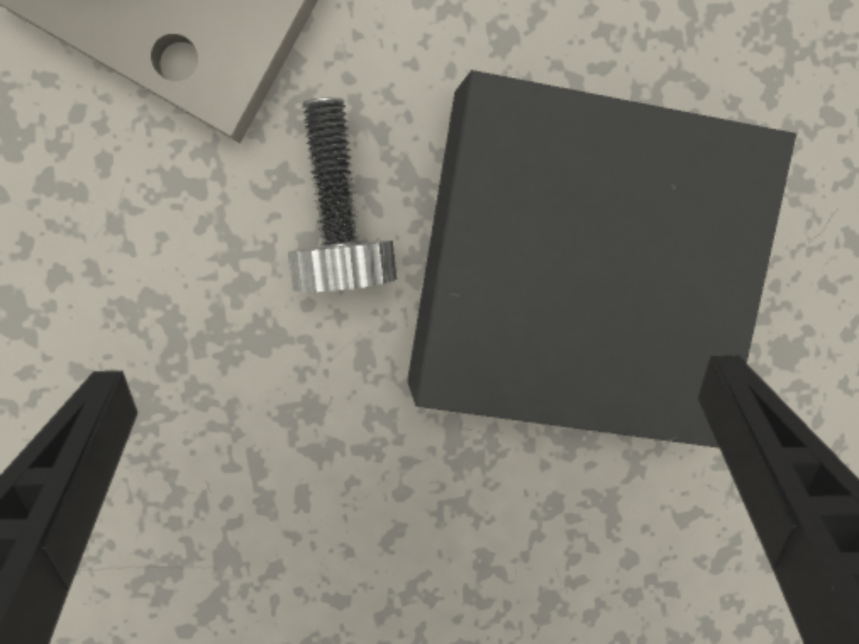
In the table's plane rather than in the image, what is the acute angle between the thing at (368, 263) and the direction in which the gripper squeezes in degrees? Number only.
85
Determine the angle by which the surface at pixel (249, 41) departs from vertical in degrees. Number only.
90
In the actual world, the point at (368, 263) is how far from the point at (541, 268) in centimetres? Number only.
6.0
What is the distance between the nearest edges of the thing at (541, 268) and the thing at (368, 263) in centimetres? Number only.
1.2
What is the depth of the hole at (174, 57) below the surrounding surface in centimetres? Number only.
1.3
